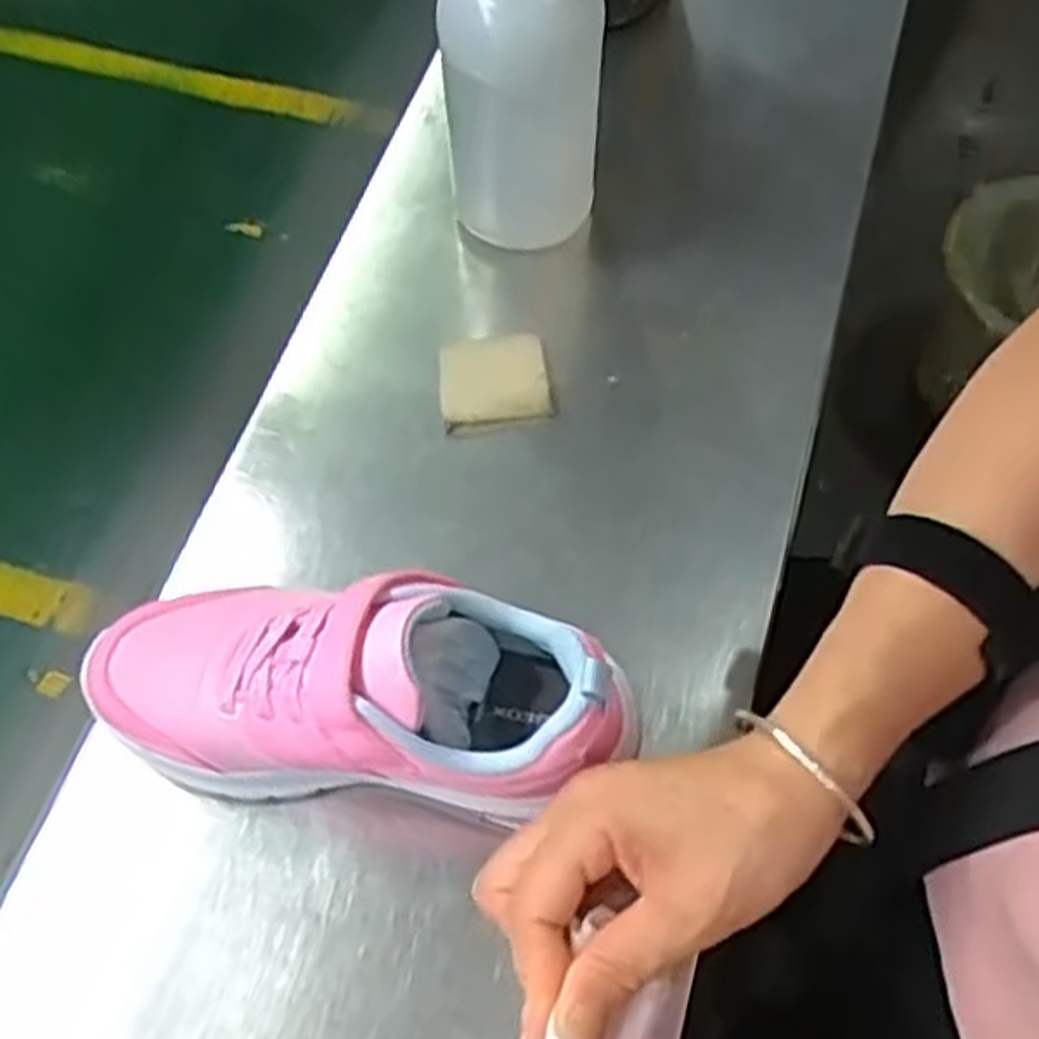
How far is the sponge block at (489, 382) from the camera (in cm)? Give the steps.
Endpoints: (438, 388), (549, 373)
True span ≈ 5.6 cm
Span in pixels = sqrt((549 - 438)^2 + (388 - 373)^2) = 112 px
Focal length ≈ 1080 px
Depth = focal length * true span / span in pixels = 1080 * 5.6 / 112 = 54.0 cm
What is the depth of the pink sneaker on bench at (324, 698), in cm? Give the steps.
Endpoints: (78, 673), (640, 726)
True span ≈ 21.8 cm
Span in pixels = sqrt((640 - 78)^2 + (726 - 673)^2) = 564 px
Depth = focal length * true span / span in pixels = 1080 * 21.8 / 564 = 41.7 cm
